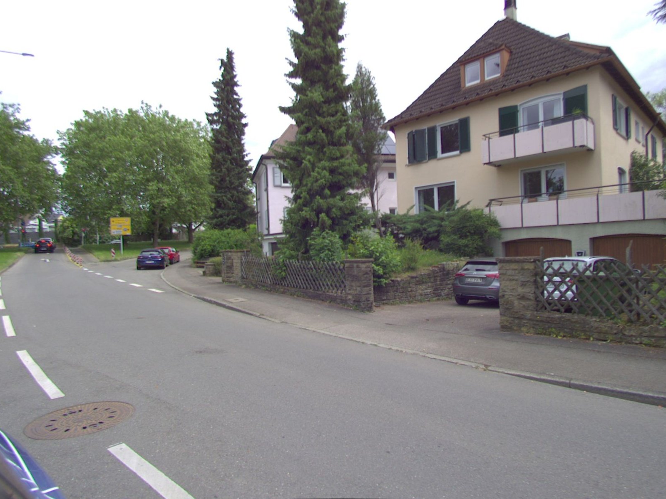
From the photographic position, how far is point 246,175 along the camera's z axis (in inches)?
1312

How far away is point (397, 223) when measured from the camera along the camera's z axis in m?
19.1

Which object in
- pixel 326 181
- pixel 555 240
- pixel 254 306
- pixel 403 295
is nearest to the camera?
pixel 254 306

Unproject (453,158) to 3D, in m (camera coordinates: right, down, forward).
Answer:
(5.71, -4.20, 19.47)

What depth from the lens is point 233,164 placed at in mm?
33999

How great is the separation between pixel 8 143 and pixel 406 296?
54.3 meters

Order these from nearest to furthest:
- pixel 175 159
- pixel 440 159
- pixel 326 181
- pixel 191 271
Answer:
pixel 326 181 → pixel 440 159 → pixel 191 271 → pixel 175 159

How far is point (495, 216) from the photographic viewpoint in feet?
53.6

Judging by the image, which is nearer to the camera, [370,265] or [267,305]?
[370,265]

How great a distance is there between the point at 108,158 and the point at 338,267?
171 feet

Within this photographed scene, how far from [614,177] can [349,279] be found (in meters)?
13.1

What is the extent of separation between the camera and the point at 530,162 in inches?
666

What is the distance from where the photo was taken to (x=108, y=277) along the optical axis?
76.4 ft

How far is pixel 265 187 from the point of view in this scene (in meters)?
31.2

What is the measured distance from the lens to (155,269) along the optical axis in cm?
3063

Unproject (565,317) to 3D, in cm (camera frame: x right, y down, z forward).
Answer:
(367, 105, 643)

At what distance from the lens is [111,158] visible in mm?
54065

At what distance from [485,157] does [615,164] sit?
5.22 m

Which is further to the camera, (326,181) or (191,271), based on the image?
(191,271)

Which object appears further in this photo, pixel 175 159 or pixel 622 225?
pixel 175 159

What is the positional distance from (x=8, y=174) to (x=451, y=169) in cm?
4841

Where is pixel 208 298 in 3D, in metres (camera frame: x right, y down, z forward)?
(-3.80, 1.47, 12.87)

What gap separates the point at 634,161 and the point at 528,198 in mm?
5993
